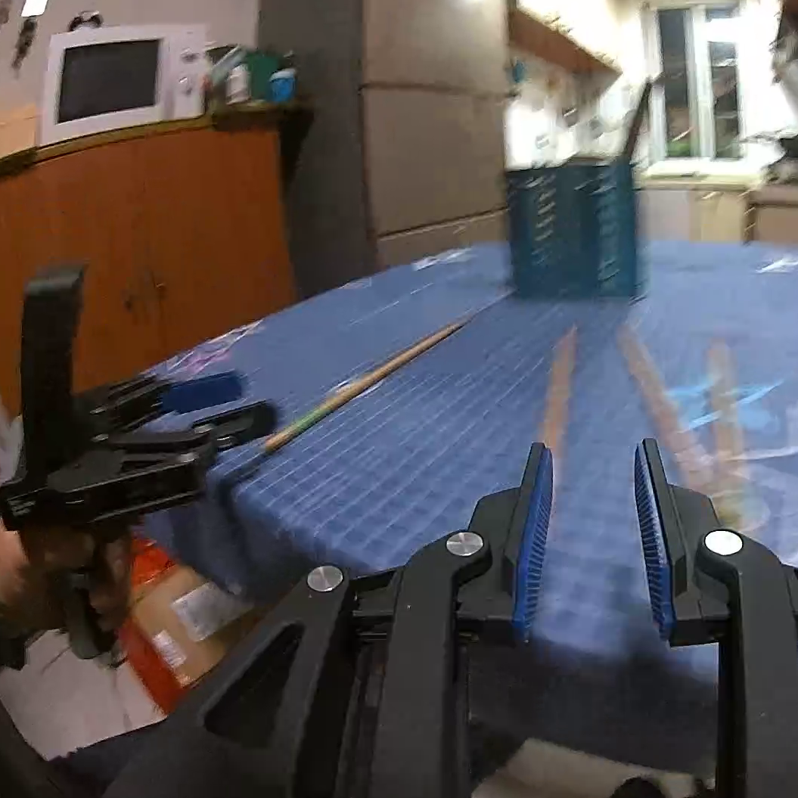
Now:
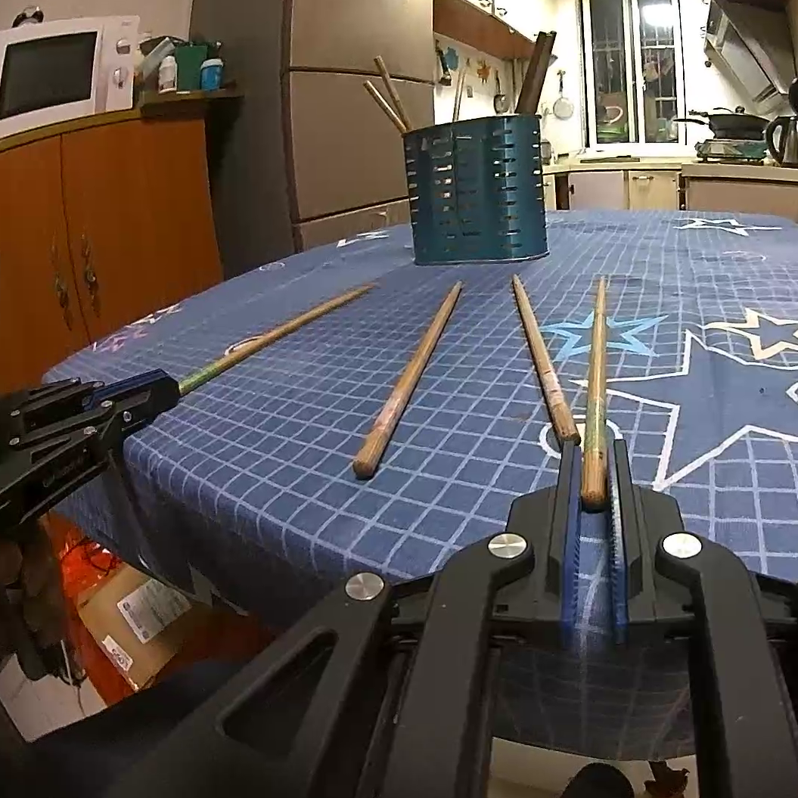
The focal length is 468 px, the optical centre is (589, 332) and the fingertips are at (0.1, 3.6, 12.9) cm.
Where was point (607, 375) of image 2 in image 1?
[731, 450]
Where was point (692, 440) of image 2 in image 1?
out of view
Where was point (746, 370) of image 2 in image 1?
out of view
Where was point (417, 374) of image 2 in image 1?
[556, 443]
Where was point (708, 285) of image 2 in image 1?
out of view
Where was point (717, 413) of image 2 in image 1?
out of view
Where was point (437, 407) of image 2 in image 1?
[584, 481]
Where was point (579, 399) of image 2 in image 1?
[711, 477]
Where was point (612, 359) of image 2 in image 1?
[731, 434]
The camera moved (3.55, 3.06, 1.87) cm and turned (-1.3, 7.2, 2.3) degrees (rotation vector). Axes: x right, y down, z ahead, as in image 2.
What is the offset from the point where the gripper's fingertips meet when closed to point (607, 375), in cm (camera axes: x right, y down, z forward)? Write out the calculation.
Same point in image 1: (731, 450)
Lens distortion: too large to triangulate
Depth ≈ 19.7 cm
Right of the camera = (x − centre x) × depth / focal length = (607 − 589) × 19.7 / 468 = 0.8 cm
Down from the camera = (y − centre y) × depth / focal length = (375 − 332) × 19.7 / 468 = 1.8 cm
From the fingertips = (right, down, depth) − fingertips = (0.8, 1.8, 19.7) − (0.1, 3.6, 12.9) = (0.7, -1.8, 6.8) cm
Between the fingers? no
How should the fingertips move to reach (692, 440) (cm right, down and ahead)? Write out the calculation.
Same point in image 1: out of view, so can't triangulate
Depth ≈ 14.7 cm
Right of the camera ≈ 3.4 cm
Down from the camera ≈ 3.5 cm
From the fingertips = (right, down, depth) − fingertips = (3.4, 3.5, 14.7) − (0.1, 3.6, 12.9) = (3.3, -0.1, 1.8) cm
Between the fingers? no
